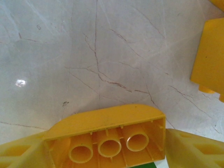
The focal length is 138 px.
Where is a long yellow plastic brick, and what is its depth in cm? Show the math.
Pixel: (105, 120)
Opposite edges: (30, 136), (165, 136)
Apparent size = 165 - 30 = 135 px
Actual size ~ 7.7 cm
Depth = focal length * actual size / apparent size = 138 * 7.7 / 135 = 7.9 cm
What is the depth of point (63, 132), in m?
0.070
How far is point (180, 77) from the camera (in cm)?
9.2
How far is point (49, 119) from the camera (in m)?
0.089
